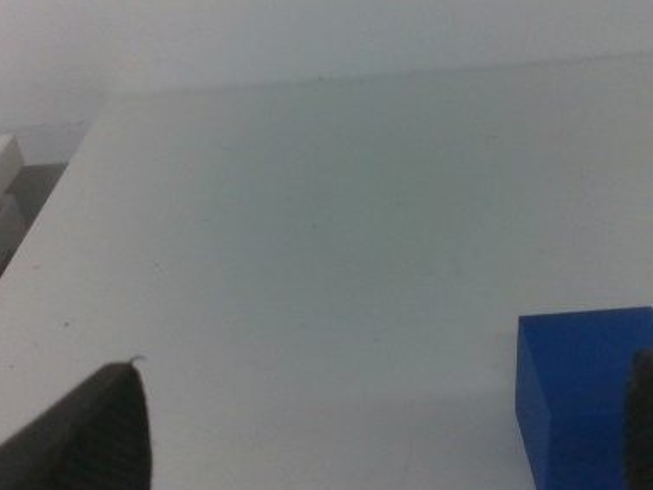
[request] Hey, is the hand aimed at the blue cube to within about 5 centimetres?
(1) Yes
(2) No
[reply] (2) No
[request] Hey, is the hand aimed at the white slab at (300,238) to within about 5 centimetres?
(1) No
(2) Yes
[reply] (1) No
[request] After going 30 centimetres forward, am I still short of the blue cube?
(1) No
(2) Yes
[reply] (1) No
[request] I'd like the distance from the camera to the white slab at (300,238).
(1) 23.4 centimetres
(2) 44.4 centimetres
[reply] (2) 44.4 centimetres
